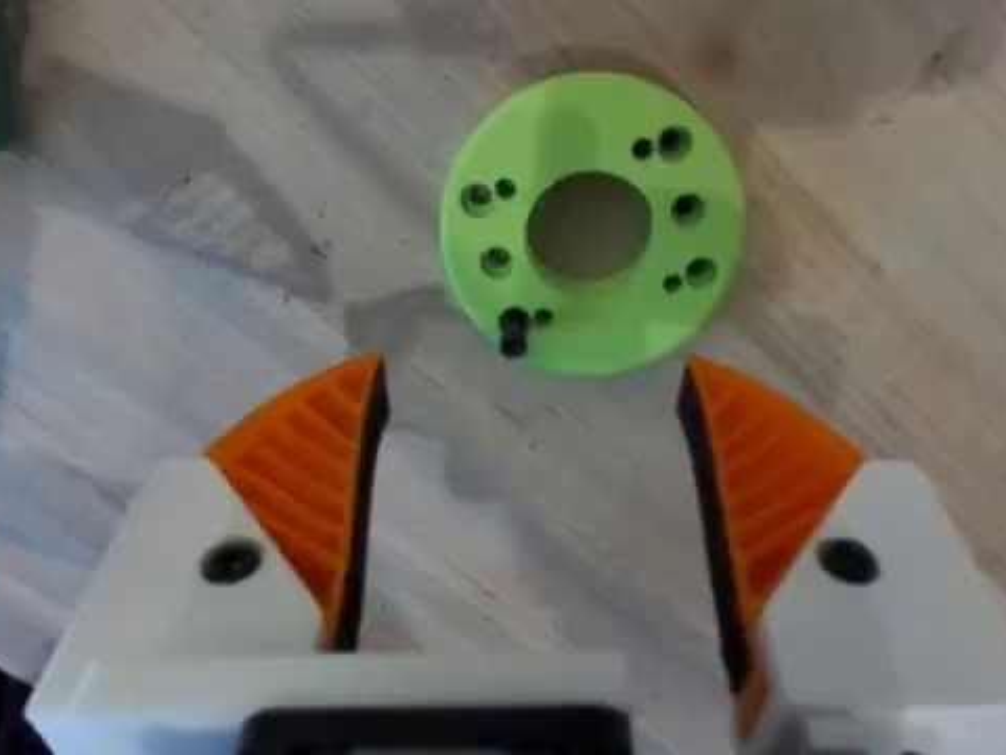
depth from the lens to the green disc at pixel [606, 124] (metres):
0.211
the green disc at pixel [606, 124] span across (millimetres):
88
